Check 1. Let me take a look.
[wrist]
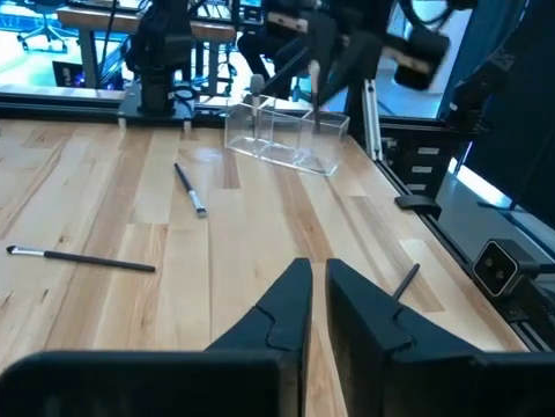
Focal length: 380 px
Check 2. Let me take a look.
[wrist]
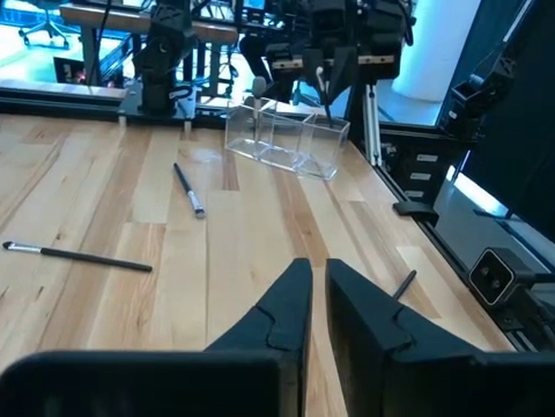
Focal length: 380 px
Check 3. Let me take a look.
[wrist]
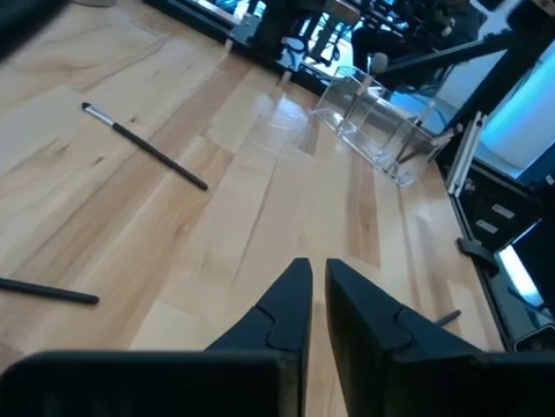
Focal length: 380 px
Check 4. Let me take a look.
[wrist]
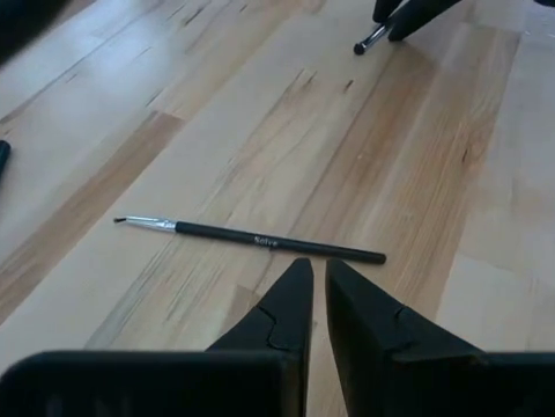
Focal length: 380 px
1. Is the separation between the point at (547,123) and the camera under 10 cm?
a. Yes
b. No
b
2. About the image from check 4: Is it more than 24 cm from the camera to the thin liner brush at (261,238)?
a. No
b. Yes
a
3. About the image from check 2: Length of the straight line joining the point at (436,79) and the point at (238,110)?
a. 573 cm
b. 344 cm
b
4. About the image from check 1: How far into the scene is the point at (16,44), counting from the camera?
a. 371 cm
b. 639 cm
a
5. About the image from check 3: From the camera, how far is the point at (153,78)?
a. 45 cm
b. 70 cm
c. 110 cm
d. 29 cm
a
